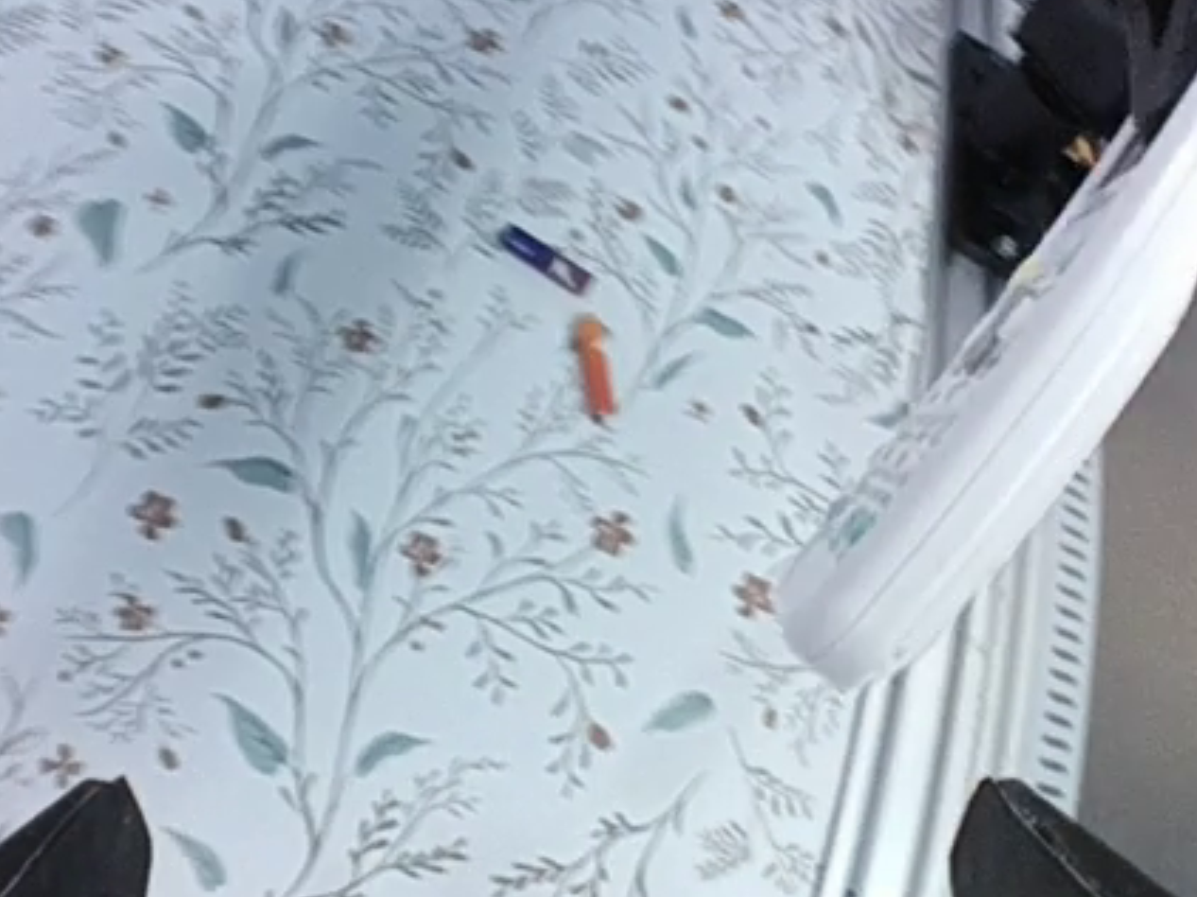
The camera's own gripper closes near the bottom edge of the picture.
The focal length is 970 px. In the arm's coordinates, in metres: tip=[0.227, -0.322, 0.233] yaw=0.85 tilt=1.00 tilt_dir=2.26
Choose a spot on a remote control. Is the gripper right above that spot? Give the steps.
Remote control: pixel (1067, 356)
Where the gripper would land: (371, 869)
Error right in the picture ≈ 0.067 m
Error up in the picture ≈ 0.060 m
Picture right, in the arm's axes = (cos(yaw), sin(yaw)) = (cos(0.85), sin(0.85)) = (0.660, 0.751)
Picture up, in the arm's axes = (-sin(yaw), cos(yaw)) = (-0.751, 0.660)
Move = error right · picture right + error up · picture up = 0.067 · (0.660, 0.751) + 0.060 · (-0.751, 0.660) = (-0.001, 0.090) m
Target = tip + move = (0.227, -0.322) + (-0.001, 0.090) = (0.226, -0.232) m
Distance to move = √((-0.001)² + 0.090²) = 0.090 m
Lined up (within 0.02 m)? 0.090 ≥ 0.02, so no
